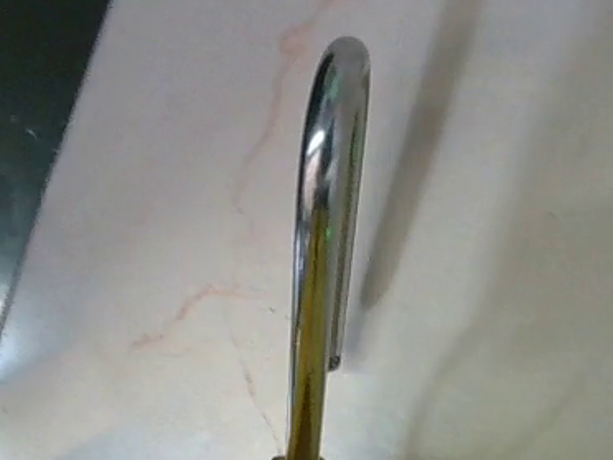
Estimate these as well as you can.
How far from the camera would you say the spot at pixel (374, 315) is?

9.6 cm

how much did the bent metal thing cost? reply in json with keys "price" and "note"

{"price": null, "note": "can't tell the price from the photo"}

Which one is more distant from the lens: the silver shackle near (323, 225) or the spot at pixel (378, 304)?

the spot at pixel (378, 304)

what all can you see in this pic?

there's a shiny silver u-shaped metal bar with yellowish reflections, a pale surface with pinkish veins, some soft shadows, and a dark area at the left edge.

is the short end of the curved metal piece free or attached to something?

the short end is free, with nothing attached to it.

